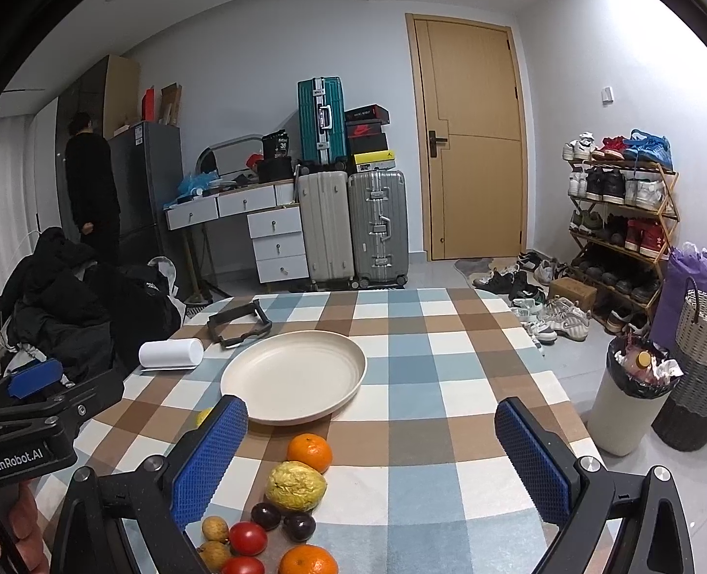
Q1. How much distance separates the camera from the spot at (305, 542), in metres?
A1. 0.19

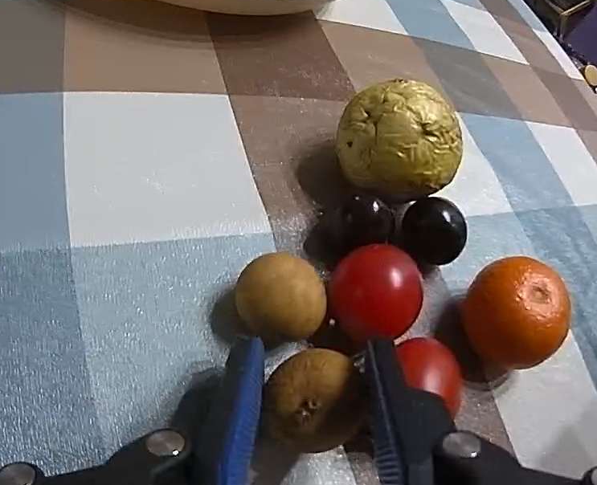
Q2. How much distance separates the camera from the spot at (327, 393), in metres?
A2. 0.12

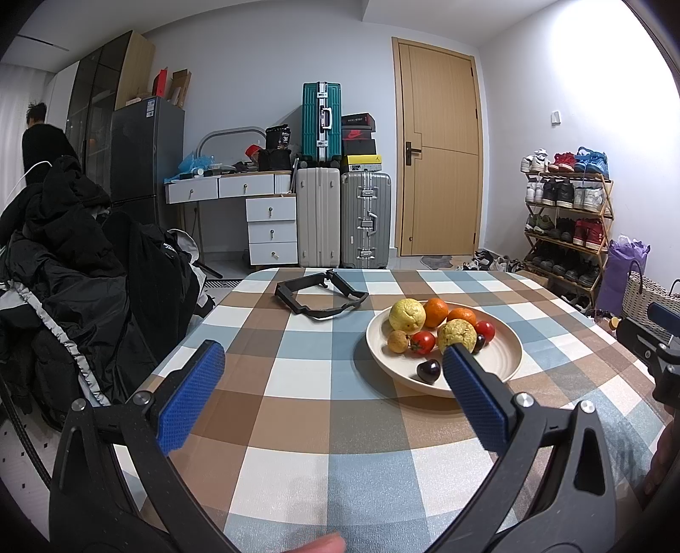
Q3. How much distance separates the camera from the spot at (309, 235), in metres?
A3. 1.99

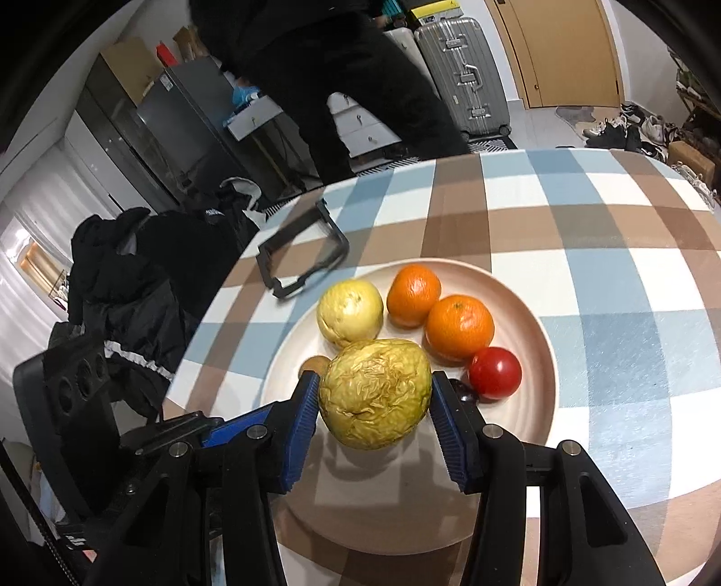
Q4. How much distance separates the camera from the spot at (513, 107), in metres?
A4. 1.57

